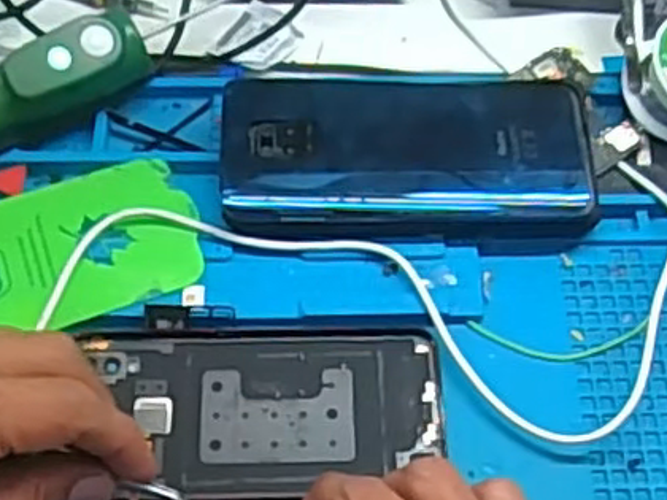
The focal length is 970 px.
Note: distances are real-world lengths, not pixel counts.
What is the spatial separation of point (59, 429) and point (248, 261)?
5.59 inches

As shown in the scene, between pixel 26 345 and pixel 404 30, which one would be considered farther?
pixel 404 30

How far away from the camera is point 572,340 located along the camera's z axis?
42.3 centimetres

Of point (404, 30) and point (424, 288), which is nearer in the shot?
point (424, 288)

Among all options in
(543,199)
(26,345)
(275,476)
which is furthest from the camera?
(543,199)

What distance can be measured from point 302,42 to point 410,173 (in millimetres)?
120

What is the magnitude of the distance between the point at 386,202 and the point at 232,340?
9.1 cm

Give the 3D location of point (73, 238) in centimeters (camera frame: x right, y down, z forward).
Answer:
(-11.6, -0.5, 43.5)

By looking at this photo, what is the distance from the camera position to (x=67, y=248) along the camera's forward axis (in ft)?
1.419

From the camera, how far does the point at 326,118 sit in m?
0.449

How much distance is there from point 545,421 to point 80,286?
0.207 m

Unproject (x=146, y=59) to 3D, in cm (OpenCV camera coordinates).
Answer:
(-8.8, -8.9, 46.9)

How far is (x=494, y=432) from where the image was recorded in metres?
0.399

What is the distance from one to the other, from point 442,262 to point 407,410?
2.84 inches

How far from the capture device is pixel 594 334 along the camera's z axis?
424mm

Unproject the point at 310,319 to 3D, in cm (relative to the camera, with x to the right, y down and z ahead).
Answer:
(-1.0, 3.0, 41.9)

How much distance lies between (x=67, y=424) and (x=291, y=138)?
18.0 centimetres

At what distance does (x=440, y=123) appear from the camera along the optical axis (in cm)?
45.3

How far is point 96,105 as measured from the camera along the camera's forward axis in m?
0.474

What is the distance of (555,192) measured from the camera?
0.436 meters

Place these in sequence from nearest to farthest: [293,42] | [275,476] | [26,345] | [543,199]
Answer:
[26,345] < [275,476] < [543,199] < [293,42]

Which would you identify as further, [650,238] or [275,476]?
[650,238]

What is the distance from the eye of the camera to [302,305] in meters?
0.421
